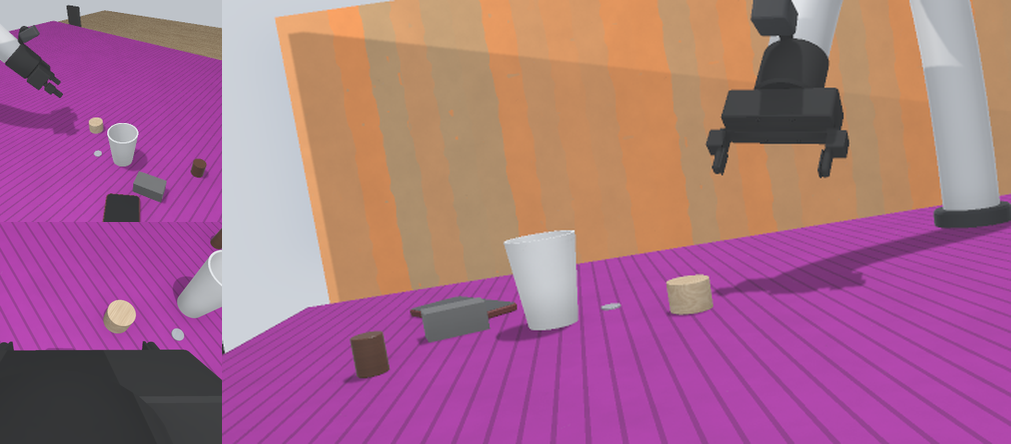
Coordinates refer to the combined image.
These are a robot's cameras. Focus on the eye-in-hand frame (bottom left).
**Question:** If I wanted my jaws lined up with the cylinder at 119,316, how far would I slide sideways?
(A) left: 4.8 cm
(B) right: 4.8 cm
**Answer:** (B)

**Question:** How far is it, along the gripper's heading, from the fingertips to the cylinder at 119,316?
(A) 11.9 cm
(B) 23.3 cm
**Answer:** (A)

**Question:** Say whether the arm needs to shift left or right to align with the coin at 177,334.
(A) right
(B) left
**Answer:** (A)

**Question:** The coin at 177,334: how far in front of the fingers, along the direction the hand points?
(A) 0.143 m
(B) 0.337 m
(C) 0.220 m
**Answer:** (A)

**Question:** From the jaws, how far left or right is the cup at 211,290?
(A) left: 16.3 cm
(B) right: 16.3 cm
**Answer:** (B)

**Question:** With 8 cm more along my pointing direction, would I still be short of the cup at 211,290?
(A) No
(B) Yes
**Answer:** (B)

